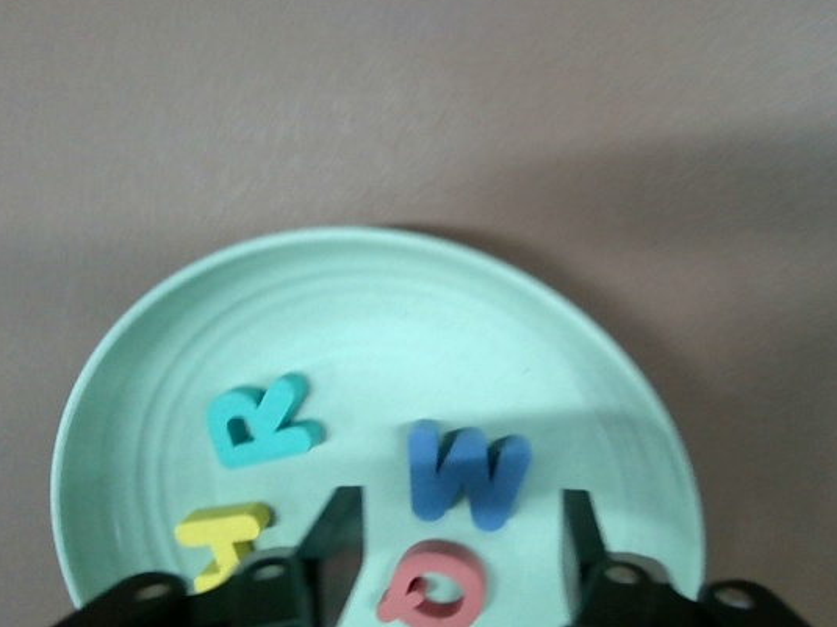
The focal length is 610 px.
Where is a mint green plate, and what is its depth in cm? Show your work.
Position in the image: (405, 326)
Opposite edges: (55, 454), (682, 449)
Span in pixels = √((682 − 55)² + (454 − 449)²) = 627 px
True span ≈ 18.5 cm
Distance = focal length × true span / span in pixels = 610 × 18.5 / 627 = 18.0 cm
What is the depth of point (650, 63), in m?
0.172
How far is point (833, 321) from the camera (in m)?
0.185
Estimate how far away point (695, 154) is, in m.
0.177
